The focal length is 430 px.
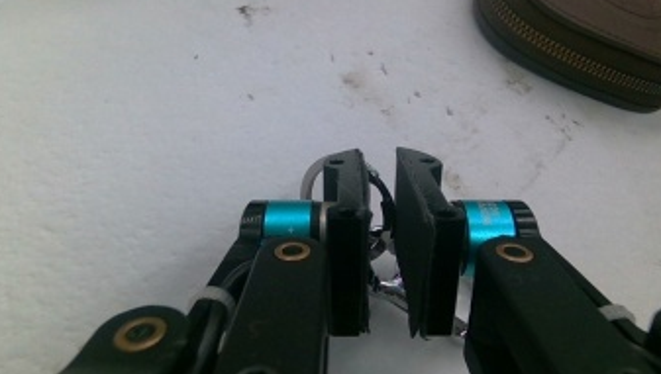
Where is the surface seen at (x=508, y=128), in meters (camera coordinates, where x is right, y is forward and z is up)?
(0.071, 0.168, 0.024)

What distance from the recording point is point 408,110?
160mm

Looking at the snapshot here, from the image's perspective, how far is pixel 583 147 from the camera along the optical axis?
17.2cm

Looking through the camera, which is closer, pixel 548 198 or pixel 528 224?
pixel 528 224

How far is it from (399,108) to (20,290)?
12.7 centimetres

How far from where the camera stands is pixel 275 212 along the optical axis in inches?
3.27

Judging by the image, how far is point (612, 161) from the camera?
0.172m

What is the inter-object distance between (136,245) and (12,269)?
0.090 feet

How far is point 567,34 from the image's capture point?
0.559 ft

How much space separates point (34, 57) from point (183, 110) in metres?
0.049

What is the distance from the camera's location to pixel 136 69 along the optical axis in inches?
5.57

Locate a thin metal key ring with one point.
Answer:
(377, 232)

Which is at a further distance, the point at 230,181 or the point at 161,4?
the point at 161,4

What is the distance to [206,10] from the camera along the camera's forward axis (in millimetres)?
163

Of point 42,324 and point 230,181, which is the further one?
point 230,181

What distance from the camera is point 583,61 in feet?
0.578

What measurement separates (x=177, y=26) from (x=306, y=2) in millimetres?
55

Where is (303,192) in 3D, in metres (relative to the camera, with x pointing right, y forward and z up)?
(-0.008, 0.128, -0.002)

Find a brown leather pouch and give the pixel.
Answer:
(603,22)
